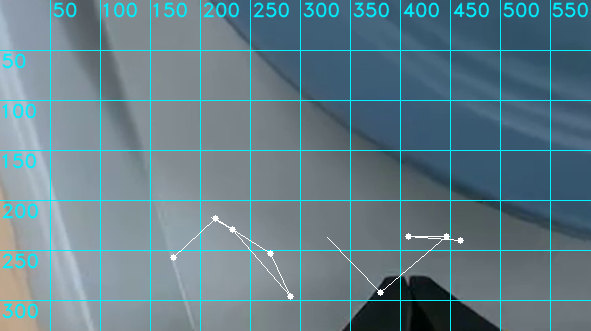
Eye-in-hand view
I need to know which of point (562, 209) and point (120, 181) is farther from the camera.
Point (120, 181).
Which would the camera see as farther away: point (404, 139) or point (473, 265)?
Point (473, 265).
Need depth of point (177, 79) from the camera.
13.6 cm.
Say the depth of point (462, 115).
10.4 cm.
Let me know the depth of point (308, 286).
12.2 cm.
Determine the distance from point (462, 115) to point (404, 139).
1.7 cm.
